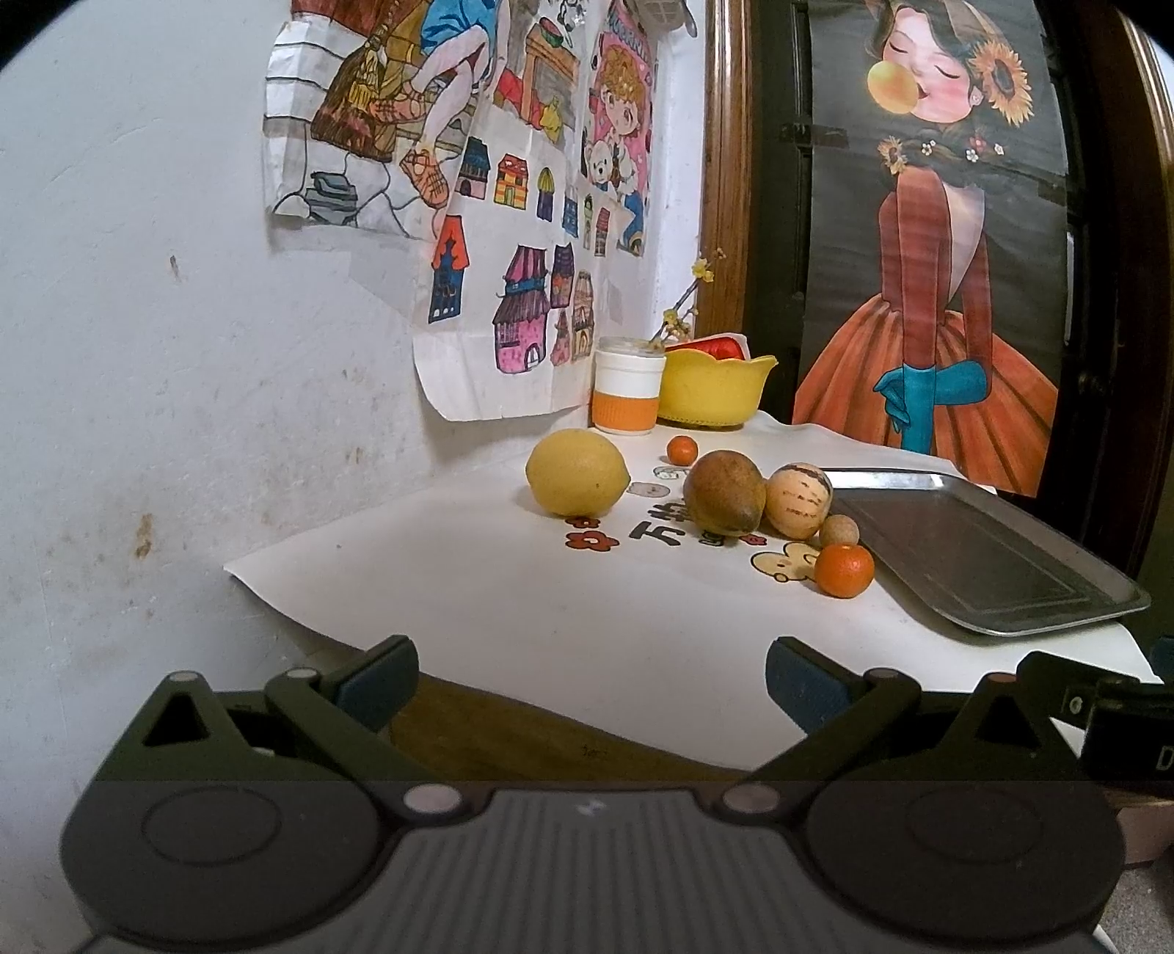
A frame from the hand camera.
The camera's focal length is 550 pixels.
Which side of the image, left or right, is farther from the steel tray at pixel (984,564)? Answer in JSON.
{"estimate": "left"}
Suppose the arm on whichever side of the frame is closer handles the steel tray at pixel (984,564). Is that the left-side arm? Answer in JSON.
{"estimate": "no"}
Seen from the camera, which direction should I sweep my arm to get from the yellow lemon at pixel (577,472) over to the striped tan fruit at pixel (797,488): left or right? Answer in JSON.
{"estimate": "right"}
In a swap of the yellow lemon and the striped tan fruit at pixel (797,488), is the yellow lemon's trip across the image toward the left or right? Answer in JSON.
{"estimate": "right"}
